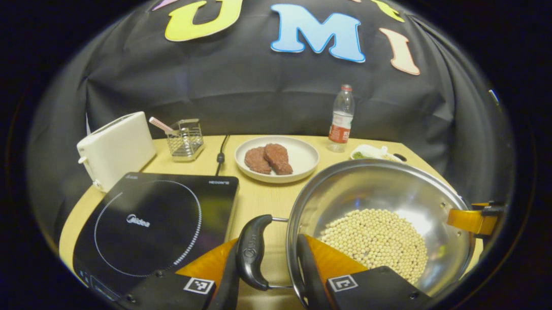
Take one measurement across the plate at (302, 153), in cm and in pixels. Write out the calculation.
Actual size ≈ 21.2 cm
Edge pixels: (235, 159), (319, 159)
Size in pixels = 319 - 235 = 84 px
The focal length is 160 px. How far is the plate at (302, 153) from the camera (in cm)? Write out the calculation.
Depth = focal length × actual size / size in pixels = 160 × 21.2 / 84 = 40.4 cm
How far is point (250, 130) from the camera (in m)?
0.569
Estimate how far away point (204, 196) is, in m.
0.231
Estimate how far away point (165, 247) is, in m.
0.145
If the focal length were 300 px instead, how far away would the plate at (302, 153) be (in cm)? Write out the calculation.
Depth = focal length × actual size / size in pixels = 300 × 21.2 / 84 = 75.7 cm
